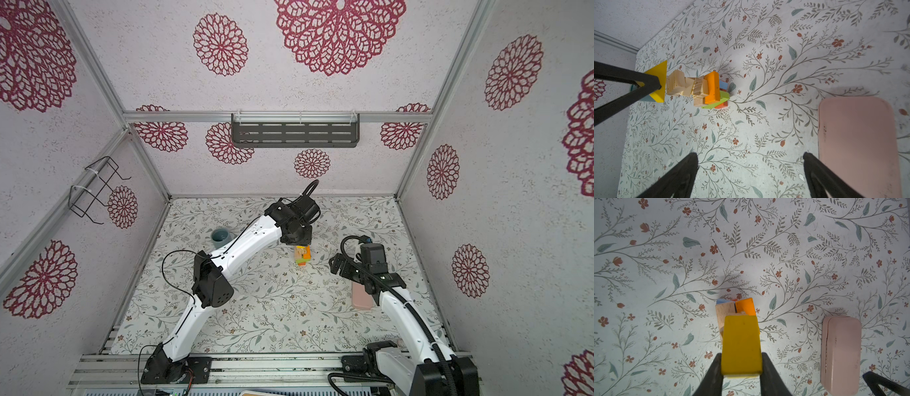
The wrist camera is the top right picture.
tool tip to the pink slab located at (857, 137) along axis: 3.1 centimeters
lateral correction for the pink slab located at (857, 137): right
